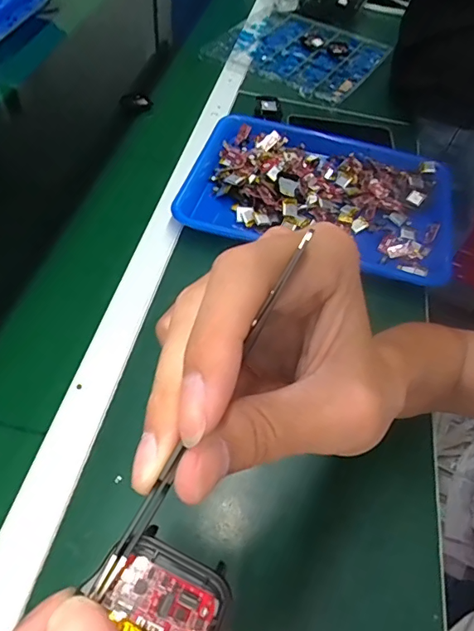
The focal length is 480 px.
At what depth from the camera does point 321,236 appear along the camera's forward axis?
6.36 inches

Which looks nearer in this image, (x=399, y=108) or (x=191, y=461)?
(x=191, y=461)

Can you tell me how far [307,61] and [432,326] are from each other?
0.660 meters

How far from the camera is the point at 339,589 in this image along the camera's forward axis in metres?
0.363

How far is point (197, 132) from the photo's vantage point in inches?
29.03

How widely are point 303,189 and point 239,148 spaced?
0.131m

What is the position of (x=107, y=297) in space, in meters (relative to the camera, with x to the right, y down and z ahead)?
(-0.145, -0.020, 0.532)

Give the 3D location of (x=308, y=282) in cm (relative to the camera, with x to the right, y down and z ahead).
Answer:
(2.3, -1.1, 15.6)

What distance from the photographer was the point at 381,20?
1.029 metres

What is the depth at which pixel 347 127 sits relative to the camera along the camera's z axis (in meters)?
0.763

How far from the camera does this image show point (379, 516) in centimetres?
39.3

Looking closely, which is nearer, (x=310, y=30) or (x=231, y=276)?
(x=231, y=276)

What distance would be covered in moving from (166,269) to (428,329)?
28.7 centimetres

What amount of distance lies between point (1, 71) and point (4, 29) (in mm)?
77

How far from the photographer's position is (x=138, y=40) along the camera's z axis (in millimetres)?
1409

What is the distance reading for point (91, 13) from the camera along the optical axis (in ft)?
4.052

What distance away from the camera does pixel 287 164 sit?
633 mm

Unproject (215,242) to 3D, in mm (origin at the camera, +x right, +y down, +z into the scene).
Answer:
(-26, -86, 559)

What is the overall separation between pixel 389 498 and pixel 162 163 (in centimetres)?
49.9

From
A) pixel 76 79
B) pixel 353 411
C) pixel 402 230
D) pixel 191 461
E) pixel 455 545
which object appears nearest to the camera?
pixel 191 461

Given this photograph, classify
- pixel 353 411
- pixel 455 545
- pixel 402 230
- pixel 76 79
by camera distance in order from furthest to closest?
pixel 76 79 → pixel 455 545 → pixel 402 230 → pixel 353 411

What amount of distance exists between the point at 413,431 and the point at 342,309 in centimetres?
28.7

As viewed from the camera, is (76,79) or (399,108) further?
(76,79)
